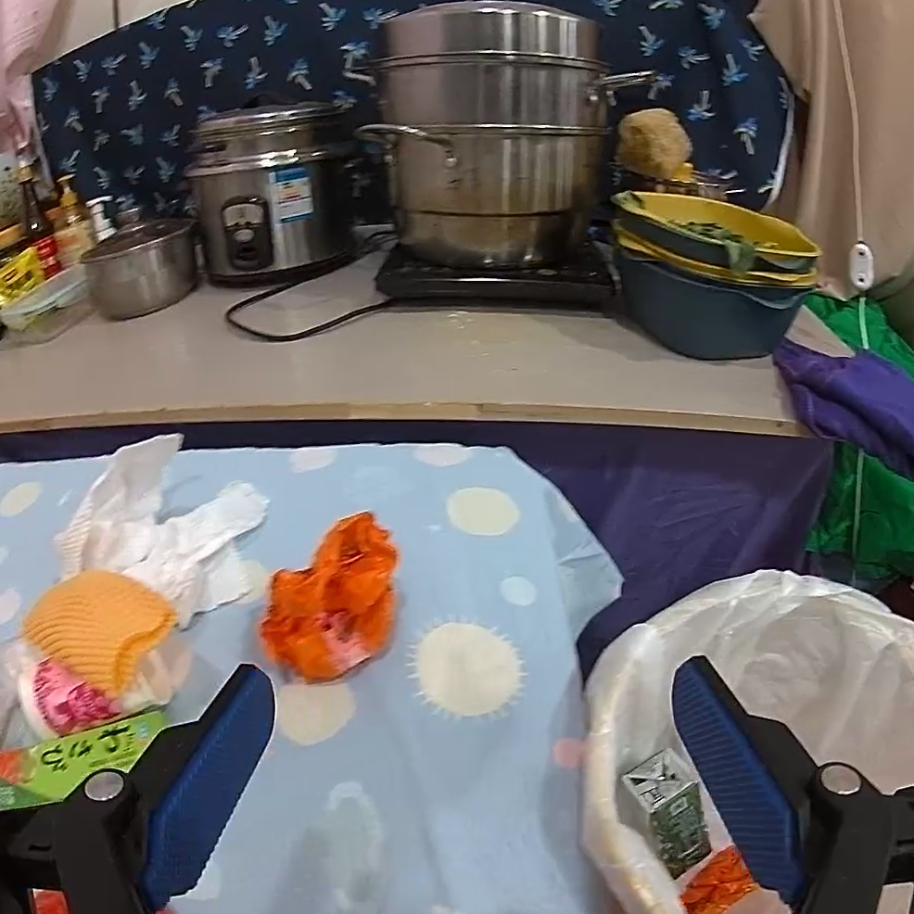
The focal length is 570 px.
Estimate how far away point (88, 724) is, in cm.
24.4
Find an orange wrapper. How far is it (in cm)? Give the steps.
Pixel: (335, 609)
Endpoints: (272, 659), (398, 553)
Size in the image = √((398 - 272)² + (659 - 553)²) = 165 px
Physical size ≈ 9.3 cm
Distance from the camera = focal length · physical size / size in the image = 570 · 9.3 / 165 = 32.1 cm
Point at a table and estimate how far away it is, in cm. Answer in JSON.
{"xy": [374, 740], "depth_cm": 28.5}
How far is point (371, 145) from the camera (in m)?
0.841
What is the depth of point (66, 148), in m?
0.778
